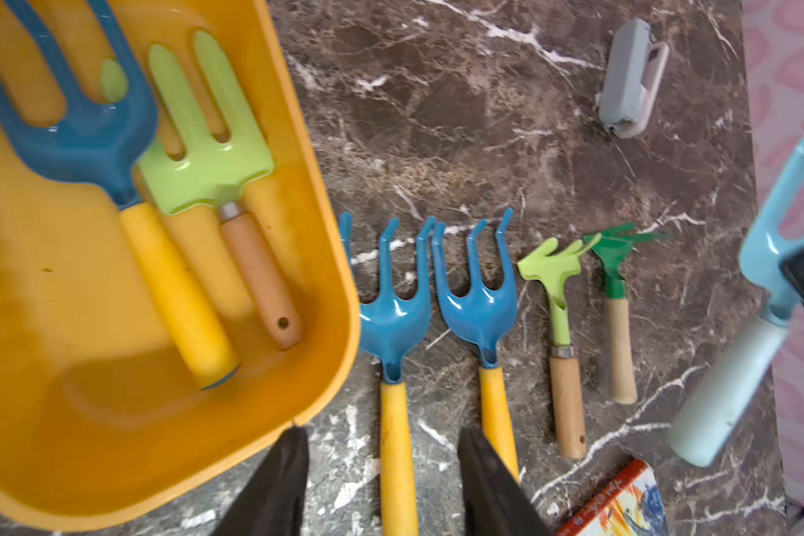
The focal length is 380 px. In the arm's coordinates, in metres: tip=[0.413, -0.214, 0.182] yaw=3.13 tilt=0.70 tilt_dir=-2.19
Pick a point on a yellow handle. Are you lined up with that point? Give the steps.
Yellow handle: at (177, 292)
Where the gripper would land if lowered vertically: (280, 348)
Error right in the picture ≈ -0.055 m
Error up in the picture ≈ 0.032 m
Picture right, in the arm's axes = (cos(yaw), sin(yaw)) = (cos(3.13), sin(3.13)) = (-1.000, 0.012)
Picture up, in the arm's axes = (-sin(yaw), cos(yaw)) = (-0.012, -1.000)
Move = error right × picture right + error up × picture up = -0.055 × (-1.000, 0.012) + 0.032 × (-0.012, -1.000) = (0.055, -0.033) m
New position = tip + move = (0.413, -0.214) + (0.055, -0.033) = (0.468, -0.247) m
Length of the move = √(0.055² + (-0.033)²) = 0.064 m
Lined up (within 0.02 m)? 0.064 ≥ 0.02, so no
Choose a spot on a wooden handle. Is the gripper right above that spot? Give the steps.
Wooden handle: at (244, 237)
Where the gripper would land if lowered vertically: (280, 348)
Error right in the picture ≈ -0.022 m
Error up in the picture ≈ 0.062 m
Picture right, in the arm's axes = (cos(yaw), sin(yaw)) = (cos(3.13), sin(3.13)) = (-1.000, 0.012)
Picture up, in the arm's axes = (-sin(yaw), cos(yaw)) = (-0.012, -1.000)
Move = error right × picture right + error up × picture up = -0.022 × (-1.000, 0.012) + 0.062 × (-0.012, -1.000) = (0.021, -0.062) m
New position = tip + move = (0.413, -0.214) + (0.021, -0.062) = (0.434, -0.276) m
Length of the move = √(0.021² + (-0.062)²) = 0.065 m
Lined up (within 0.02 m)? 0.065 ≥ 0.02, so no
